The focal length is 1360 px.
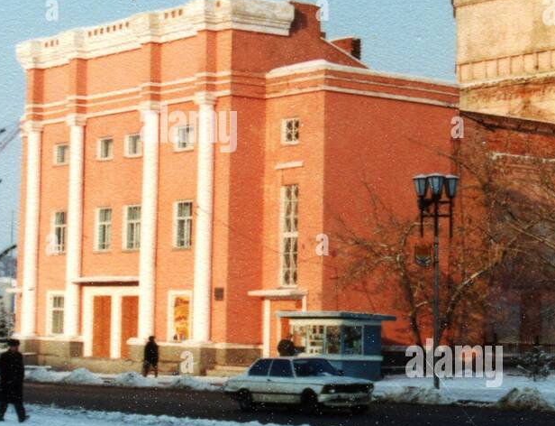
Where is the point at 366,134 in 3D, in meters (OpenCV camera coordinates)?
(2.51, -2.23, 38.73)

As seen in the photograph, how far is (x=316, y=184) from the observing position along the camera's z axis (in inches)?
1489

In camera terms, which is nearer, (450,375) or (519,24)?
(450,375)

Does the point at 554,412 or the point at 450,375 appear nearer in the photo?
the point at 554,412

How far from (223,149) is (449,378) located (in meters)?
9.36

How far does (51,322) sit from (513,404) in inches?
641

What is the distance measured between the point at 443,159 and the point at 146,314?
385 inches

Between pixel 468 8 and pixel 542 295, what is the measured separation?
9.86 metres

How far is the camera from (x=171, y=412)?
24236mm

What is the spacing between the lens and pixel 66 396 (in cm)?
2756

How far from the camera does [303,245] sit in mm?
38112

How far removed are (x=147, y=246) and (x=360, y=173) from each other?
21.3 feet

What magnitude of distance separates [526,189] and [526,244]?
3.06 meters

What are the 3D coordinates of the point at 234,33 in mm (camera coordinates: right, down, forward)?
(-1197, -5016, 38055)

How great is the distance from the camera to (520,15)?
43.8 m

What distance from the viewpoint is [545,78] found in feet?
137

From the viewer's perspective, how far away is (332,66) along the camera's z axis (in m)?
37.8

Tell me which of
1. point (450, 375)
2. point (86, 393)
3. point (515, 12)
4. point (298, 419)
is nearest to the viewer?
point (298, 419)

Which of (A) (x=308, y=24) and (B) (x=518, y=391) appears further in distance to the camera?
(A) (x=308, y=24)

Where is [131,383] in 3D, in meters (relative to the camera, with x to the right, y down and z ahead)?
(-3.65, 4.24, 33.95)

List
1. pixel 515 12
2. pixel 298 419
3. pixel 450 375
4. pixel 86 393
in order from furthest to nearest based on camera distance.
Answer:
1. pixel 515 12
2. pixel 450 375
3. pixel 86 393
4. pixel 298 419

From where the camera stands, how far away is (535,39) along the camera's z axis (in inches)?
1717

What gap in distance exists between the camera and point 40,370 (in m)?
35.7
